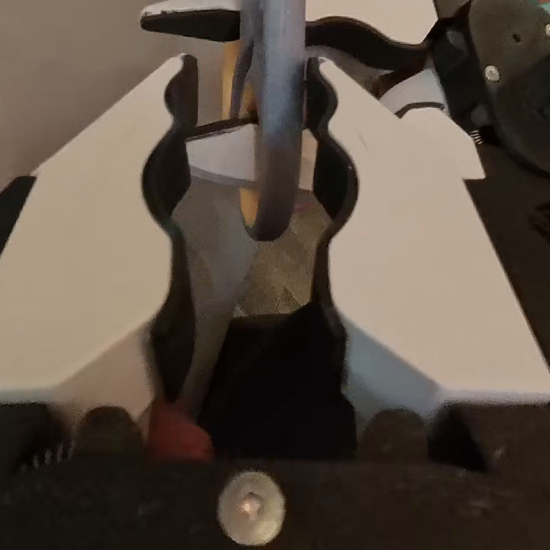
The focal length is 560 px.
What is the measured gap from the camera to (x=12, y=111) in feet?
0.706

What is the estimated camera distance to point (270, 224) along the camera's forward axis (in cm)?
15.1

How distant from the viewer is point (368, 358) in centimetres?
7.5

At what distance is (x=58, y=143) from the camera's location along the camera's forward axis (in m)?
0.233

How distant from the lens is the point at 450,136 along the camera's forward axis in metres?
0.172

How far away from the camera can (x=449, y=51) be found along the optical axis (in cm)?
18.5

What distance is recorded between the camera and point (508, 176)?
0.589ft

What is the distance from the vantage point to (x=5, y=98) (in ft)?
0.699
